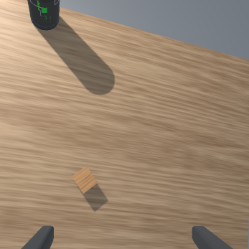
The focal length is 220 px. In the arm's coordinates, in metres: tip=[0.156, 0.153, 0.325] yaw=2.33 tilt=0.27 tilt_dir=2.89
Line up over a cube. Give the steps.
Cube: pixel (85, 179)
Where the gripper would land: (78, 180)
Gap right in the image ~ 0.010 m
Gap up in the image ~ 0.002 m
Image right, in the arm's axes = (cos(yaw), sin(yaw)) = (cos(2.33), sin(2.33)) = (-0.688, 0.725)
Image up, in the arm's axes = (-sin(yaw), cos(yaw)) = (-0.725, -0.688)
Move = gap right * image right + gap up * image up = 0.010 * (-0.688, 0.725) + 0.002 * (-0.725, -0.688) = (-0.008, 0.006) m
Target = tip + move = (0.156, 0.153) + (-0.008, 0.006) = (0.148, 0.159) m
Length of the move = sqrt((-0.008)**2 + 0.006**2) = 0.010 m
Lined up before moving (within 0.02 m)? 0.010 < 0.02, so yes
